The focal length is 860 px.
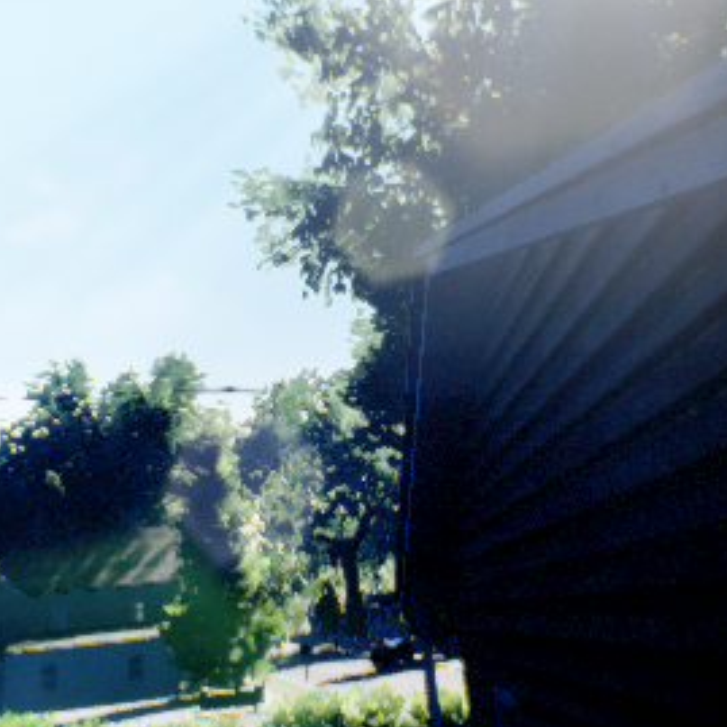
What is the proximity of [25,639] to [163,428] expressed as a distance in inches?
910

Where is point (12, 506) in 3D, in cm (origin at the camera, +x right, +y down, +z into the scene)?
(-2892, 1173, 7047)

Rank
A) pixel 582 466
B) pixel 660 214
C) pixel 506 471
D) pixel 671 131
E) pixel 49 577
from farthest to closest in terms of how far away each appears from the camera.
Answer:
pixel 49 577
pixel 506 471
pixel 582 466
pixel 660 214
pixel 671 131

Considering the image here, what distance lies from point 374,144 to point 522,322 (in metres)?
21.0

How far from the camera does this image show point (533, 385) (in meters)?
5.62

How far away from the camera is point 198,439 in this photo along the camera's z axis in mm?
51455

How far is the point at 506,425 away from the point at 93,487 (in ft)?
220

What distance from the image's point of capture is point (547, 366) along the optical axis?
5.26 meters

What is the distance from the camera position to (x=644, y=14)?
2176 centimetres

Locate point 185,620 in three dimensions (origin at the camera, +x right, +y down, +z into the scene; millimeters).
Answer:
(-10056, 14388, 48778)

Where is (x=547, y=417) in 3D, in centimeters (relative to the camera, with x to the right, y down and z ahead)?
(113, 33, 538)

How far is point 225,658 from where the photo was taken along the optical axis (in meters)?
48.6

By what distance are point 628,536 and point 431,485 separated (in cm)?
485

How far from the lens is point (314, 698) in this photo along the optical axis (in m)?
24.2

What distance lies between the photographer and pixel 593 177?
260 cm

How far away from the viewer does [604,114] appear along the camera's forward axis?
70.1ft

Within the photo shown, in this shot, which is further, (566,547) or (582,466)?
(566,547)

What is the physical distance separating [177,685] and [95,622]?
8.27 meters

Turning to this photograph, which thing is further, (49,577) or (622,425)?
(49,577)

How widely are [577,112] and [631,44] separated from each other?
2.26 m

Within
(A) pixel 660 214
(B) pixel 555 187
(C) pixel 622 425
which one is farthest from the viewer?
(C) pixel 622 425

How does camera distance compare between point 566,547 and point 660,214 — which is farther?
point 566,547

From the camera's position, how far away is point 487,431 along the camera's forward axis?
23.8ft
